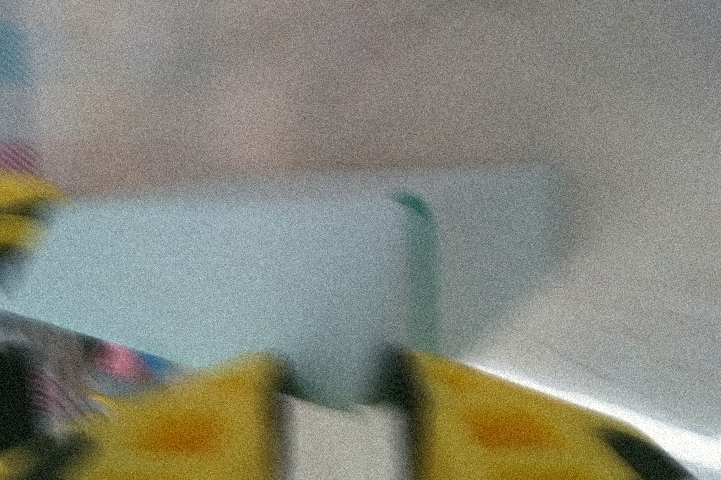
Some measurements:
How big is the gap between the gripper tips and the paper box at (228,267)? Approximately 4cm.
